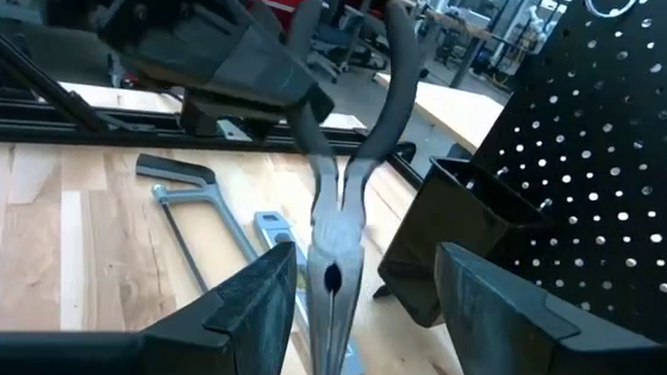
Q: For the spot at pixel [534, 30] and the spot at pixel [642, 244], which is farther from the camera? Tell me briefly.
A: That would be the spot at pixel [534, 30].
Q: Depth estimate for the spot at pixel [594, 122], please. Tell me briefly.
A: Roughly 0.315 m from the viewpoint.
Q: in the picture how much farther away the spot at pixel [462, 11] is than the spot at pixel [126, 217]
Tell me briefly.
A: The gap is 3.261 m.
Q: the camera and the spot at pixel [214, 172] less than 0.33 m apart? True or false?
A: false
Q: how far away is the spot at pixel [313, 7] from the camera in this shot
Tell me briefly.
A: About 0.161 m from the camera.
